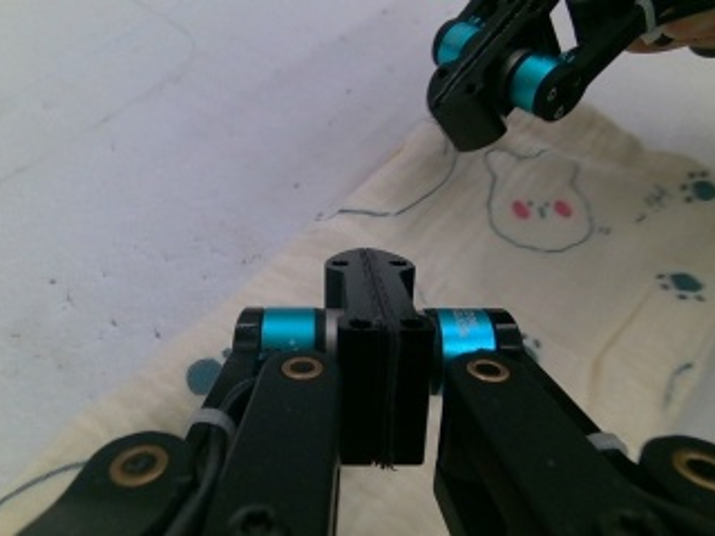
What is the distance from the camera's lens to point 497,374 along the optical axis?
0.243 feet

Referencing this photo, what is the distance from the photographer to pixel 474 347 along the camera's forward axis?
8.2 cm

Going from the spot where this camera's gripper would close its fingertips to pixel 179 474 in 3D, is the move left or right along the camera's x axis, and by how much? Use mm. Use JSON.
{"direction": "left", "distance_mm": 20}

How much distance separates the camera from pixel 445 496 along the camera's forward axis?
0.250 ft

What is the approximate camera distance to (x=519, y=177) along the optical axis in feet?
0.735

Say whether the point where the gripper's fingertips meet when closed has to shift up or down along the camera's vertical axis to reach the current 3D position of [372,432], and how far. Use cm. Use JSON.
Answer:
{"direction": "down", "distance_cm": 2.0}

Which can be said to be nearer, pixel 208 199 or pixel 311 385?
pixel 311 385

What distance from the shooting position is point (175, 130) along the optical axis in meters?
0.196

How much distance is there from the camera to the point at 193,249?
0.166 meters

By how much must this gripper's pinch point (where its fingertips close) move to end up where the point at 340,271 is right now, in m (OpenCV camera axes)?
(-0.004, -0.007, -0.017)

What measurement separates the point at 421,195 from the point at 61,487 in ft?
0.523

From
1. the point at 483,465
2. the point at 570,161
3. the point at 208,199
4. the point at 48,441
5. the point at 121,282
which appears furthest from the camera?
the point at 570,161

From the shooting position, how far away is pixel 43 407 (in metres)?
0.127

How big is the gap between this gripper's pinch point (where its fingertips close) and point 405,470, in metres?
0.059

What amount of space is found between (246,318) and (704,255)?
0.719ft

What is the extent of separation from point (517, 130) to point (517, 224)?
0.204ft

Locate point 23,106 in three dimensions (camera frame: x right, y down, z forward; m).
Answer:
(-0.136, -0.066, 0.185)

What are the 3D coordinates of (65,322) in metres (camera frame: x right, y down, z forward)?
(-0.090, 0.017, 0.141)

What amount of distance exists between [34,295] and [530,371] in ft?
0.473

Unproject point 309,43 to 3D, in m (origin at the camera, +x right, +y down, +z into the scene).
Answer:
(-0.025, -0.116, 0.249)

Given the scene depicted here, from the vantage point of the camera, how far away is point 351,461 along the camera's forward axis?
0.268ft

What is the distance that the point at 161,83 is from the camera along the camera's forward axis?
0.686 feet

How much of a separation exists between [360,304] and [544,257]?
13.6cm

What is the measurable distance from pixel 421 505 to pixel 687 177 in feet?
0.703

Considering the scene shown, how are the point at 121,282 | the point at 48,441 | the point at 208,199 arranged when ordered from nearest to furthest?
the point at 48,441 < the point at 121,282 < the point at 208,199

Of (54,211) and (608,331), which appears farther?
(608,331)

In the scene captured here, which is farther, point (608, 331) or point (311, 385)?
point (608, 331)
